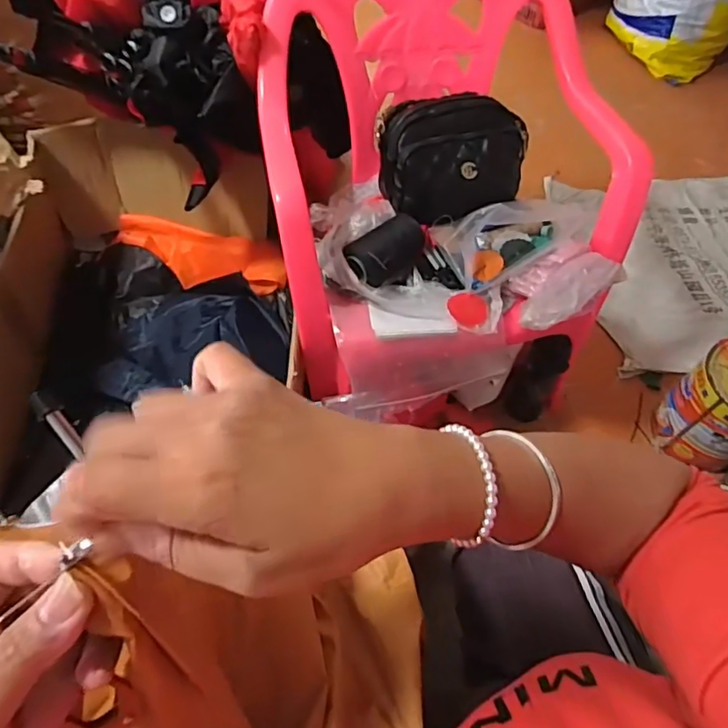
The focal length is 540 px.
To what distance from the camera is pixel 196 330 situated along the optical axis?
0.996 meters

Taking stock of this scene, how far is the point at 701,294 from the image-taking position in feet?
3.540

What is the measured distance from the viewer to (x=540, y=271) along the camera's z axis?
2.286ft

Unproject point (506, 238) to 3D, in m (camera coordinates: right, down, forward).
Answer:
(0.201, -0.177, 0.735)

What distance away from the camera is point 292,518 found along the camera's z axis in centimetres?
19.8

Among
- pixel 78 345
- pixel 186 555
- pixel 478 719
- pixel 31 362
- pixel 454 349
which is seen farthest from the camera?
pixel 78 345

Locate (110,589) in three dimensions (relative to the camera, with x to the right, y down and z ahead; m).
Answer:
(-0.093, 0.082, 0.215)

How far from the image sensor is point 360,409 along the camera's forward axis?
772 millimetres

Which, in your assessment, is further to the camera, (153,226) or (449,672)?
(153,226)

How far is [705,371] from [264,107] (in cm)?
74.2

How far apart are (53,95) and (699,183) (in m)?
1.496

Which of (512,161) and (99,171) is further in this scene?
(99,171)

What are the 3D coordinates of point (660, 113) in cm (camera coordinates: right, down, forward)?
(86.1, -72.8, 146.2)

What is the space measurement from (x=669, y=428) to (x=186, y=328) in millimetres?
869

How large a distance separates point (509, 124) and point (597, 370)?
54.0 centimetres

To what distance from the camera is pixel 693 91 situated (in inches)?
55.32

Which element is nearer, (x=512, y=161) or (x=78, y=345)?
(x=512, y=161)

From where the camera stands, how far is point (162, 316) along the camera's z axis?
1.036 metres

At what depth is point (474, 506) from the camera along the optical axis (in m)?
0.241

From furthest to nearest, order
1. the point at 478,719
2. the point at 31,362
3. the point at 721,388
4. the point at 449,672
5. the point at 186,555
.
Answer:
the point at 31,362, the point at 721,388, the point at 449,672, the point at 478,719, the point at 186,555

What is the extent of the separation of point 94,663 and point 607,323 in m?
1.046

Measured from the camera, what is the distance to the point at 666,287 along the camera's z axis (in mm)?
1095
